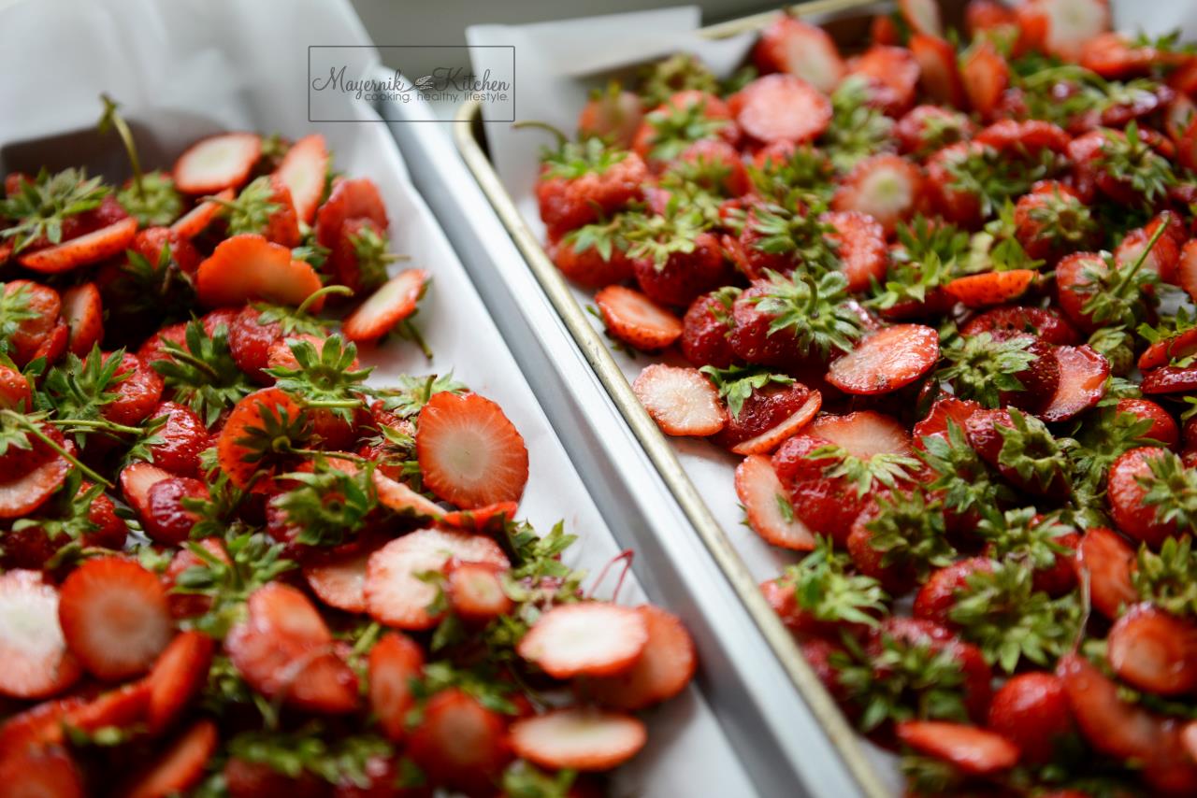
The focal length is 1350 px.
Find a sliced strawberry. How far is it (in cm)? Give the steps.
Position in the image: (409, 566)
Edge pixels: (367, 606), (480, 534)
Apparent size = sqrt((480 - 367)^2 + (606 - 534)^2) = 134 px
Real size: about 2.9 cm
Depth = focal length * real size / apparent size = 1350 * 2.9 / 134 = 29.2 cm
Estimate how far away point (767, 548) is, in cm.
32.0
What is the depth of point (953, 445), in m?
0.315
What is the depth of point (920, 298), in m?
0.351
